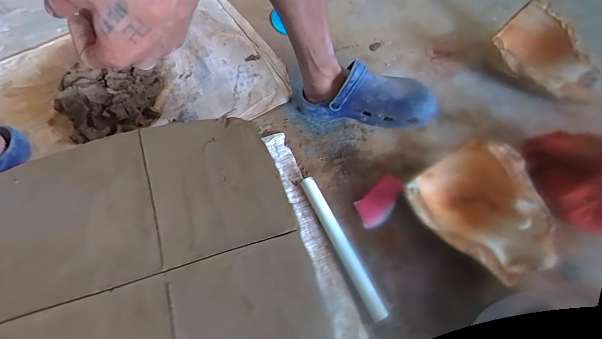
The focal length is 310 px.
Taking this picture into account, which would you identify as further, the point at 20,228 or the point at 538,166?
the point at 538,166

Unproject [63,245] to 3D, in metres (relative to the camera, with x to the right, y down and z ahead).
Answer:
(-0.281, 0.090, 0.367)

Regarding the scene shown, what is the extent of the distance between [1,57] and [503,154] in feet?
3.58

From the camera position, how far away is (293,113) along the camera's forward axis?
68.7 centimetres

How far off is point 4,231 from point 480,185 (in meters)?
0.69

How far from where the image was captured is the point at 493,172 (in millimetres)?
525

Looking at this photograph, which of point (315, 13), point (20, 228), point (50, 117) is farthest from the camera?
point (50, 117)

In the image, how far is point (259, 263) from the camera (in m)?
0.37

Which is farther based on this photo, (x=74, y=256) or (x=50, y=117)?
(x=50, y=117)

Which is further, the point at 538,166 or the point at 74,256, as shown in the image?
the point at 538,166

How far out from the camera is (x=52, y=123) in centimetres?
66.0

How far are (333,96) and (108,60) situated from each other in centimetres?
41.2

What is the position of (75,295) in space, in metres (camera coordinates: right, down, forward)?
(-0.248, 0.139, 0.341)

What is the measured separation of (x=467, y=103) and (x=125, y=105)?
2.407 ft

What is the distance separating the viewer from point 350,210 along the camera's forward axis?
59.2cm

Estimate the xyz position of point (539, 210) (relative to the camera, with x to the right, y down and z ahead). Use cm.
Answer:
(38.5, 6.6, 50.1)

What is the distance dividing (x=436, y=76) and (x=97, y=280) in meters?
0.76

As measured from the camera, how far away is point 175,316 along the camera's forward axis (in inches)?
13.39

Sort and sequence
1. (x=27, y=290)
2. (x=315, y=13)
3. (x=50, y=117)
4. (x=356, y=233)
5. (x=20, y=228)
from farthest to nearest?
1. (x=50, y=117)
2. (x=356, y=233)
3. (x=315, y=13)
4. (x=20, y=228)
5. (x=27, y=290)

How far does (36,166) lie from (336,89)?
489 millimetres

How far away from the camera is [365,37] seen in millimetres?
777

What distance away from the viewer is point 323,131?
66.6 centimetres

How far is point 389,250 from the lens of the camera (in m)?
0.55
